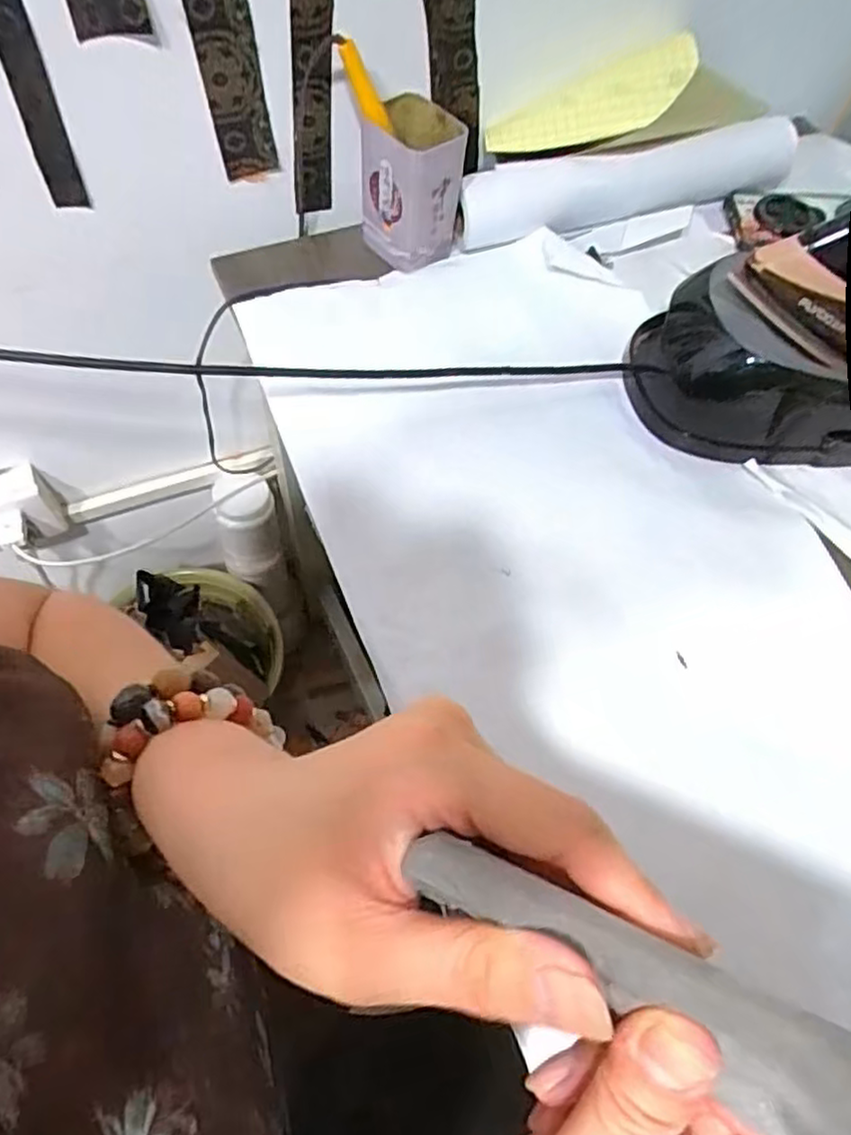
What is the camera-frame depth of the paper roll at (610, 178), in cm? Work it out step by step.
Edges: (463, 213), (795, 151)
Physical size across the line of sight ≈ 31.8 cm
Size in the image = sqrt((795 - 463)^2 + (213 - 151)^2) = 338 px
Focal length ≈ 690 px
Depth = focal length * physical size / size in the image = 690 * 31.8 / 338 = 64.9 cm
